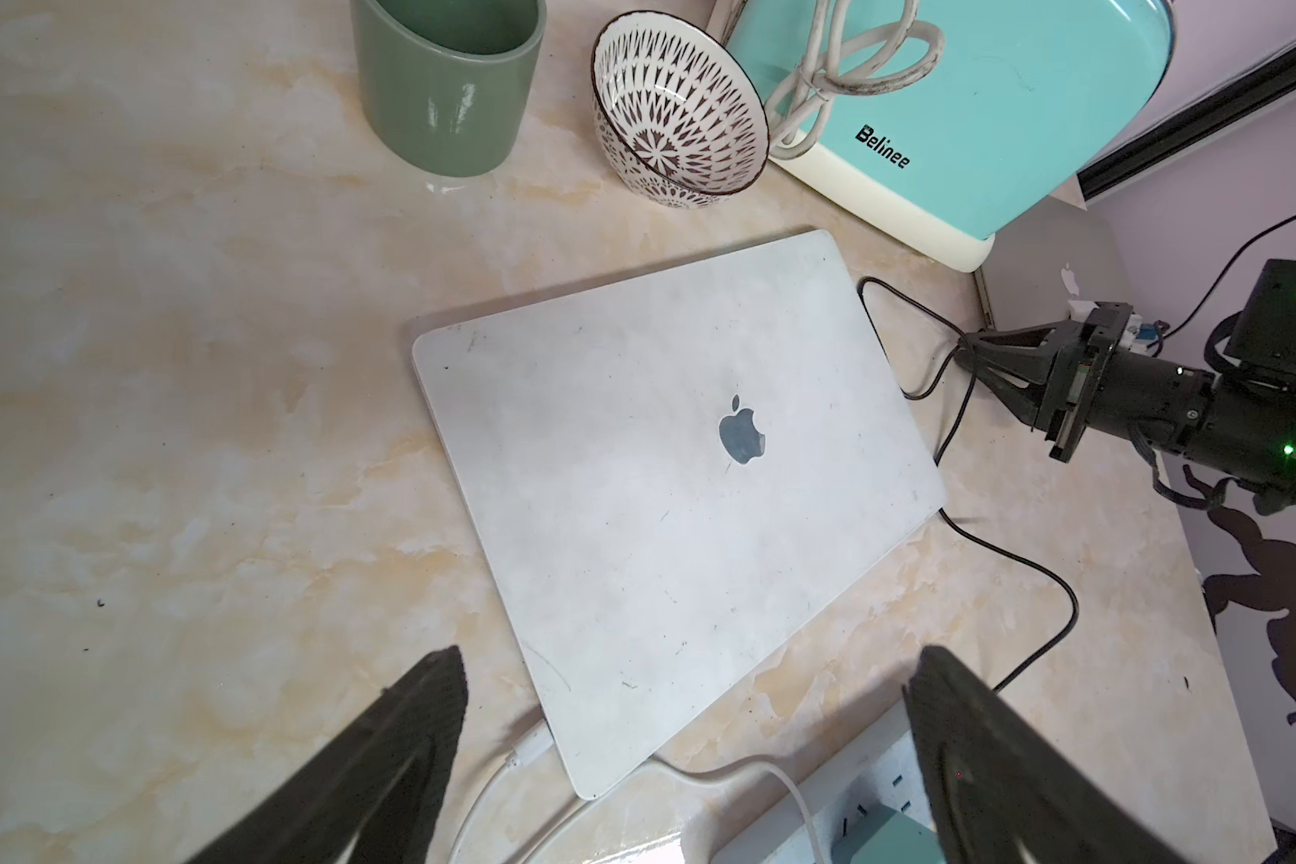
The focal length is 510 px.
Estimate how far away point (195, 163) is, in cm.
22.4
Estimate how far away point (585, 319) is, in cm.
27.8
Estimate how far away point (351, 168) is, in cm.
25.3
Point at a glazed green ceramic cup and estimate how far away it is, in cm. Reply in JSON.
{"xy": [448, 12], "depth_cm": 26.2}
